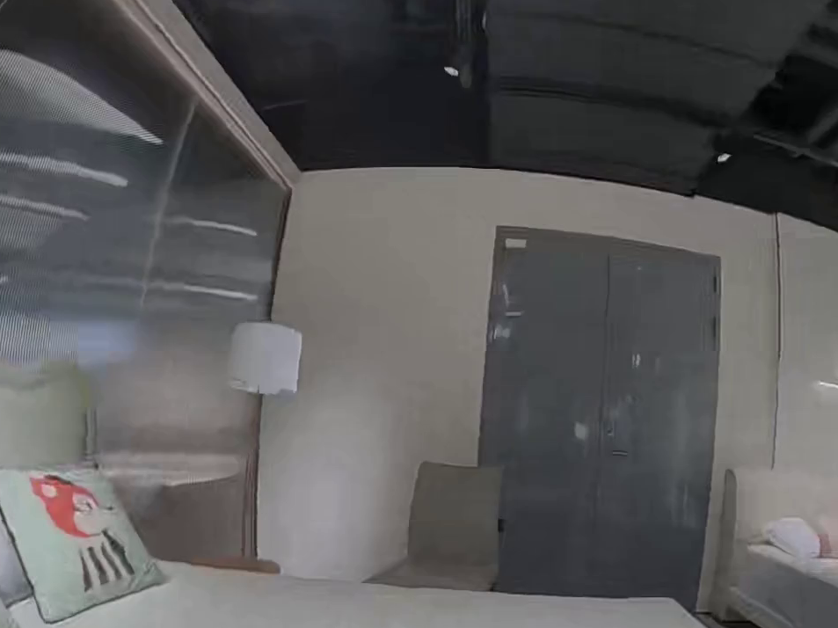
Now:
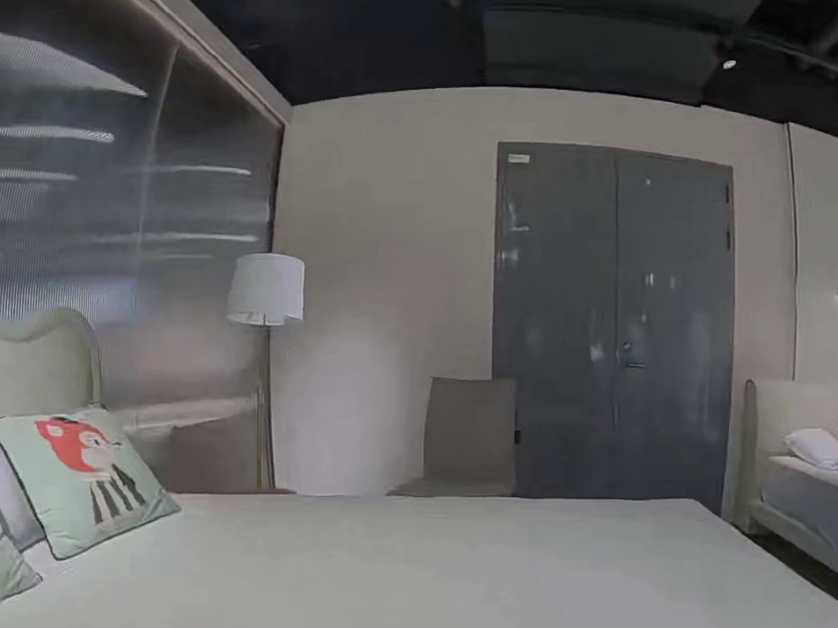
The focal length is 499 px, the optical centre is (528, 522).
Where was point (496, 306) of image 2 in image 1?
[485, 388]
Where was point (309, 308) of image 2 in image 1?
[304, 380]
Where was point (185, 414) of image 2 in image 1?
[174, 468]
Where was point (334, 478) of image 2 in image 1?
[319, 549]
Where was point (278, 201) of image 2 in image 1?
[280, 264]
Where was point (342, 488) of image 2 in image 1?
[323, 557]
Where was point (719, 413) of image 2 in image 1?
[699, 500]
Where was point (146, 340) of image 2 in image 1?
[142, 395]
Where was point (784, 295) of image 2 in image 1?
[766, 384]
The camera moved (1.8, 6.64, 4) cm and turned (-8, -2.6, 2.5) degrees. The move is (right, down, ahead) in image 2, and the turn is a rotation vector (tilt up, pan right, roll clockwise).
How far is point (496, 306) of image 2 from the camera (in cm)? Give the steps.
Same point in image 1: (485, 388)
Lens distortion: too large to triangulate
Estimated depth ≈ 268.0 cm
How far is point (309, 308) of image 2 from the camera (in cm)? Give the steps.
Same point in image 1: (304, 380)
Lens distortion: too large to triangulate
Estimated depth ≈ 259.4 cm
